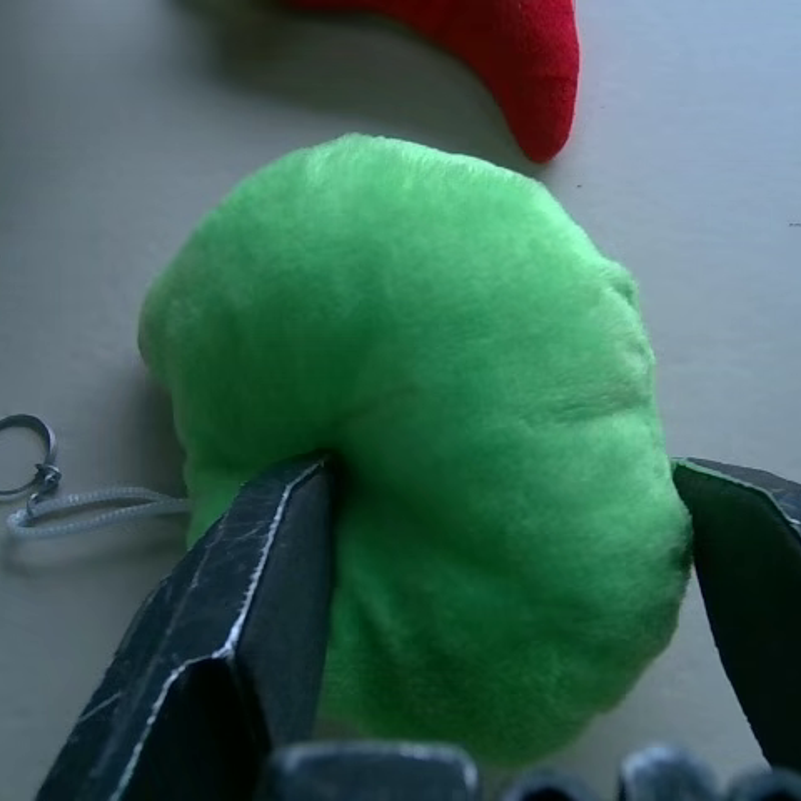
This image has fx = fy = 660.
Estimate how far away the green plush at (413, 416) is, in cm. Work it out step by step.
True size ≈ 9.2 cm
Edges: (341, 138), (503, 764)
Size in pixels = √((503 − 341)² + (764 − 138)²) = 647 px
Depth = focal length × true size / size in pixels = 660 × 9.2 / 647 = 9.4 cm
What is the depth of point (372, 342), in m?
0.09
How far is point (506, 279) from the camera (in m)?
0.09
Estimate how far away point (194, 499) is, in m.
0.10
